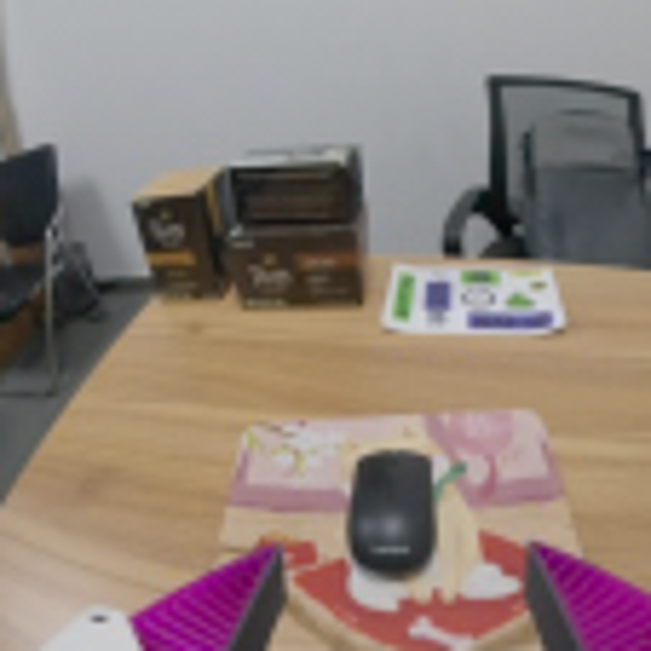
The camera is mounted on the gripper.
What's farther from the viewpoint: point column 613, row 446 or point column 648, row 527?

The farther one is point column 613, row 446.

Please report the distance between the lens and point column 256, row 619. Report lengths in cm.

It's about 12.1 centimeters away.

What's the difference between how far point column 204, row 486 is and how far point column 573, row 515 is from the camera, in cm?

About 7.8 centimeters.

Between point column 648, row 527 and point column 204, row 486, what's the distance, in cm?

~35.3 centimeters

